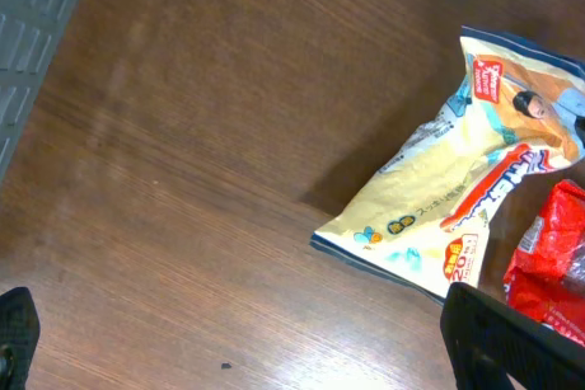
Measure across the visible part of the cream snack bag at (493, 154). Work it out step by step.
Real size ≈ 17.6 cm
Edge pixels: (402, 281), (564, 58)
Size in the image = √((564 - 402)² + (281 - 58)²) = 276 px
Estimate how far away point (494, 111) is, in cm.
25.8
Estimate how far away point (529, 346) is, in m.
0.067
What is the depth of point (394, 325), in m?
0.338
